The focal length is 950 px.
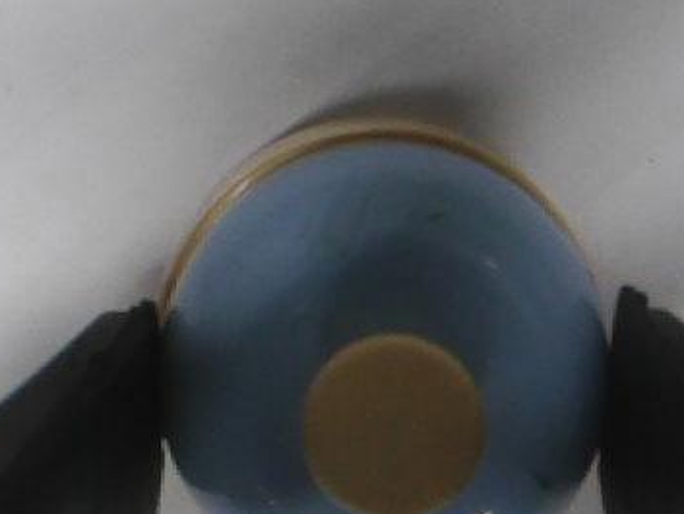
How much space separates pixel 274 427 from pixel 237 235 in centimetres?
2.2

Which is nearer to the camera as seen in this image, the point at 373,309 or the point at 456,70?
the point at 373,309

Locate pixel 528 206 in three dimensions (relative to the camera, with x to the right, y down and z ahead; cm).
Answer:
(2.3, -0.6, 11.7)

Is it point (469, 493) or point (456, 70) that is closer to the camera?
point (469, 493)

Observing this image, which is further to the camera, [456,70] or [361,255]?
[456,70]

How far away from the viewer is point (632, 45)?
153 millimetres

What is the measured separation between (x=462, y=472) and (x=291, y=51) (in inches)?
2.93

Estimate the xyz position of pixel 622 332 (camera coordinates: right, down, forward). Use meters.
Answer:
(0.033, 0.009, 0.114)

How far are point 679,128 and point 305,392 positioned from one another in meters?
0.08

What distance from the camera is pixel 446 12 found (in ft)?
0.49

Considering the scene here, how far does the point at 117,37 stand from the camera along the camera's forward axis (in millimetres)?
149

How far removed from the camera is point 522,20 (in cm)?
15.1

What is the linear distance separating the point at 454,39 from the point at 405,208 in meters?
0.05

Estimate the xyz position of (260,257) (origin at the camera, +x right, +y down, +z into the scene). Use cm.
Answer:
(-0.9, 0.0, 11.0)

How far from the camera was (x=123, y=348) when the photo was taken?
110 millimetres

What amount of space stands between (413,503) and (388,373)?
1.4 cm

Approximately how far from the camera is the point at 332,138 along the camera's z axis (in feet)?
0.47

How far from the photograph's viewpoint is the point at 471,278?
0.11 metres

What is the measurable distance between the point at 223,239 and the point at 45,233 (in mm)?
50

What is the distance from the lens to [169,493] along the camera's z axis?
0.512ft

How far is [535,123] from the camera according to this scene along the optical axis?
0.15 m
